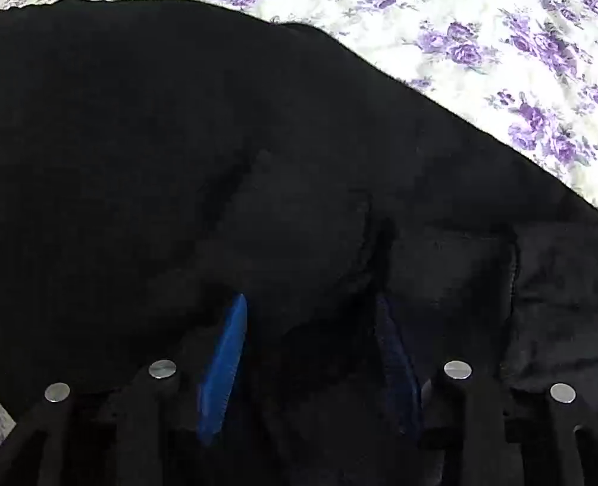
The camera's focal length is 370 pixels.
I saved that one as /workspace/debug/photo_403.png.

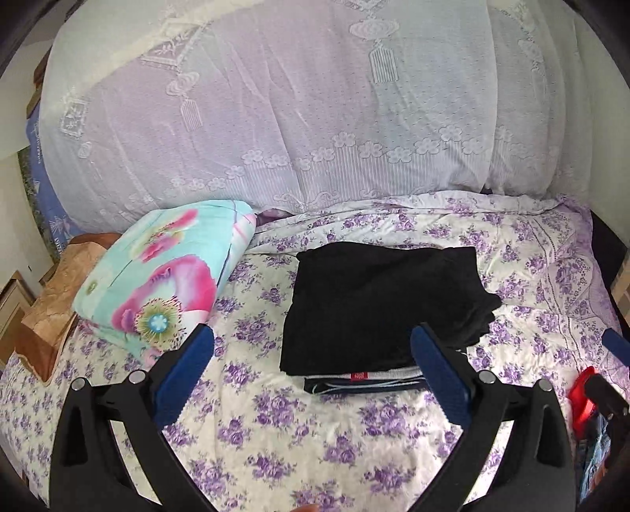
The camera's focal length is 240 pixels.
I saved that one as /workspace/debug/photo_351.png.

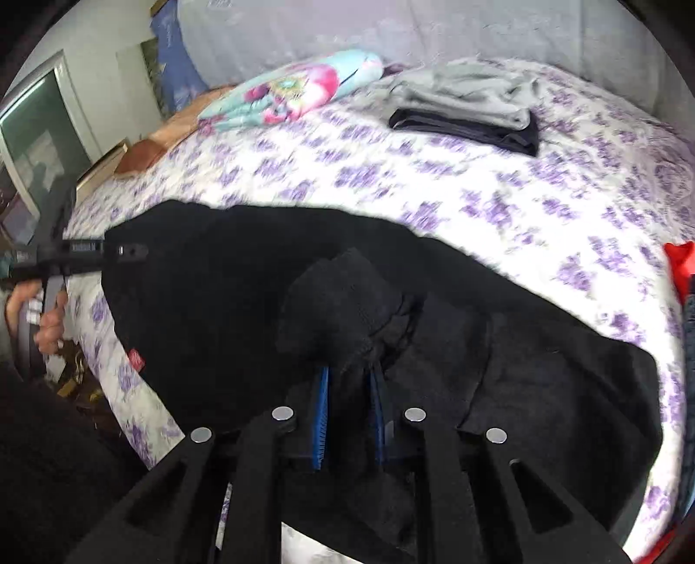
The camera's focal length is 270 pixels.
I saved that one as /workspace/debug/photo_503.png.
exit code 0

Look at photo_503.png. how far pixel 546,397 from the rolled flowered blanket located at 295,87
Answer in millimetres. 637
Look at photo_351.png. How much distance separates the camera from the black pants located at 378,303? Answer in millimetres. 316
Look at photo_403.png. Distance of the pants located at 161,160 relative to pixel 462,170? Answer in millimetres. 119
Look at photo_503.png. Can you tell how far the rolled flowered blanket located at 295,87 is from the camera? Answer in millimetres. 435
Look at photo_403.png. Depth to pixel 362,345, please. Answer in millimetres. 106
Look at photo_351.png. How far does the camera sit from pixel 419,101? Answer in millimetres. 365
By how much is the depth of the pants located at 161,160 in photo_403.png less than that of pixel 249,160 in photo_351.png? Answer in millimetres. 392
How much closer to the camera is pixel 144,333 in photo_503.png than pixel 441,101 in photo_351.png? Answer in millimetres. 172
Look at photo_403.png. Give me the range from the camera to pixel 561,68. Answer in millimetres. 174
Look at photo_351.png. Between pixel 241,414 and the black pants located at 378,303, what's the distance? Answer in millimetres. 261
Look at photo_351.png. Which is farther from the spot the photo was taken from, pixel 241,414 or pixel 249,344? pixel 249,344
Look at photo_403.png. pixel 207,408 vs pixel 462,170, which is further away pixel 462,170
